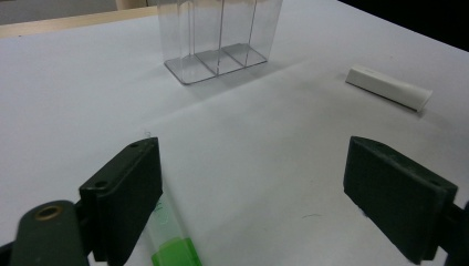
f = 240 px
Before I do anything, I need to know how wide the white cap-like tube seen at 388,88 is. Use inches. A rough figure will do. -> 1 inch
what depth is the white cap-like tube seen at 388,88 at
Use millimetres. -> 280 millimetres
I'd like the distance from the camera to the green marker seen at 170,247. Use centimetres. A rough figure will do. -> 14 centimetres
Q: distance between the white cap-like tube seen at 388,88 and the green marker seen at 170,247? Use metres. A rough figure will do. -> 0.29 metres
